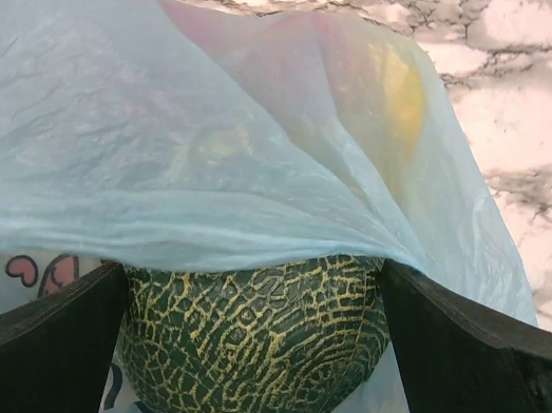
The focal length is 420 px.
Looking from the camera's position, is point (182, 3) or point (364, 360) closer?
point (364, 360)

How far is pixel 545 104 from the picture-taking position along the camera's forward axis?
1.015 ft

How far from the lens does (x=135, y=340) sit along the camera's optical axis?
13.7 centimetres

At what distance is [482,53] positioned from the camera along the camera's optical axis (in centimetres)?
31.5

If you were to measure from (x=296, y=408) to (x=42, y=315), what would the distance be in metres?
0.083

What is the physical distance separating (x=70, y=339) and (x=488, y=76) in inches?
12.78

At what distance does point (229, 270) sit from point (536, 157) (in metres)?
0.272

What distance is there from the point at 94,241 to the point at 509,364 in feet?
0.421

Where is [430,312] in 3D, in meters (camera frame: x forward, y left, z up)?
(0.105, -0.039, -0.027)

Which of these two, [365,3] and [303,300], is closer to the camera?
[303,300]

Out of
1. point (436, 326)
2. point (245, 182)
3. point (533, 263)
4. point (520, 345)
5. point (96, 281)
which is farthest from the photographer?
point (533, 263)

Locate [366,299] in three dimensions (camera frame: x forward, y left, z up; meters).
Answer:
(0.139, -0.031, -0.031)

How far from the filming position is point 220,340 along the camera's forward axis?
0.414ft

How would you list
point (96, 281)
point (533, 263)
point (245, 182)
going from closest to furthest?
point (96, 281) → point (245, 182) → point (533, 263)

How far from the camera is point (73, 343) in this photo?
105 mm

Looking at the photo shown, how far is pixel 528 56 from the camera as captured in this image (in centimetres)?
31.6

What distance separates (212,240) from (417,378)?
2.88 inches

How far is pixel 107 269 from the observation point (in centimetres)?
13.5

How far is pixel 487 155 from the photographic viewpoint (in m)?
0.300

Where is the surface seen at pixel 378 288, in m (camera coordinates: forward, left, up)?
(0.143, -0.036, -0.028)

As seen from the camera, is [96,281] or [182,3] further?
[182,3]

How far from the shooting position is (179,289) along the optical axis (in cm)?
13.2

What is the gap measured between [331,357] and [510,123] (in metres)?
0.257
